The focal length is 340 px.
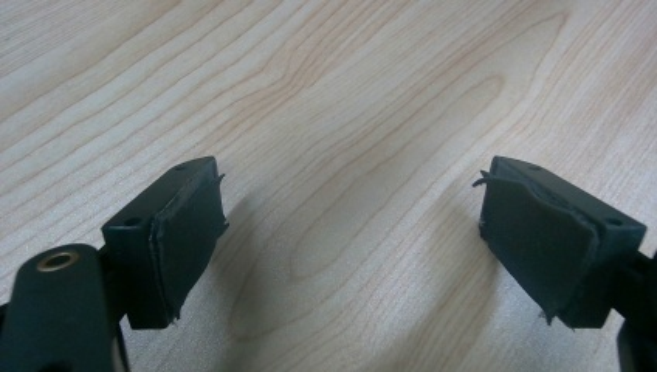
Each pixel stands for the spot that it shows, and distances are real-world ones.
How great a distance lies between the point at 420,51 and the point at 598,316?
106 millimetres

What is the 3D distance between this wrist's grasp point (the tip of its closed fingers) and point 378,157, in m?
0.015

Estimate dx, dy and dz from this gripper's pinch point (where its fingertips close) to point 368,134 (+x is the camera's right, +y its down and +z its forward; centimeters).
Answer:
(0.4, -2.0, 0.8)

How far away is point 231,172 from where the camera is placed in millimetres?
113

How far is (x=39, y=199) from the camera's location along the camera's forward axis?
109 mm

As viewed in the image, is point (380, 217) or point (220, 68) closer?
point (380, 217)

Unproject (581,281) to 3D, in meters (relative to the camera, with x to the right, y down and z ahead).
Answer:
(0.048, 0.018, 0.063)

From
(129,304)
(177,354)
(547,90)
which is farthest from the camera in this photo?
(547,90)

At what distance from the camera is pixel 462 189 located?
11.2 cm

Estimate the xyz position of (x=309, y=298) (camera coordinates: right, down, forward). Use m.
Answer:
(-0.006, 0.033, 0.099)

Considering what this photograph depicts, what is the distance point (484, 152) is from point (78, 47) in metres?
0.161

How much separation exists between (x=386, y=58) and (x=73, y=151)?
0.119 metres

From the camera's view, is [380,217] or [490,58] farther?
[490,58]

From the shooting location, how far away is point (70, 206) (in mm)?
108

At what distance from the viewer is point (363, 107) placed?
0.124 meters

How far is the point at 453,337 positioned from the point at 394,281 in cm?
2.2

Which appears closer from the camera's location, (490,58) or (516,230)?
(516,230)

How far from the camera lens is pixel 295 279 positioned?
10.1 cm

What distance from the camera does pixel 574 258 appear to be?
2.53 inches

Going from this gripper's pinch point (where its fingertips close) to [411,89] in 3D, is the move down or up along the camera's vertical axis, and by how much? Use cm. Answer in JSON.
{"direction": "up", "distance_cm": 3.9}

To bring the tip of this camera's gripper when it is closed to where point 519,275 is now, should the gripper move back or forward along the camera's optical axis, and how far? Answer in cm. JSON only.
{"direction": "back", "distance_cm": 3.3}

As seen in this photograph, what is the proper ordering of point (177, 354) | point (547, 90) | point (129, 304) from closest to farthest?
point (129, 304) < point (177, 354) < point (547, 90)

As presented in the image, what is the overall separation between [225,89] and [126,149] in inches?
1.60

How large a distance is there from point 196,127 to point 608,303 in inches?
4.84

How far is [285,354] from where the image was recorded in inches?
3.67

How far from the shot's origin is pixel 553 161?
11.6 centimetres

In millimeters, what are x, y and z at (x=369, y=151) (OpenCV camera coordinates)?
(14, -12, 117)
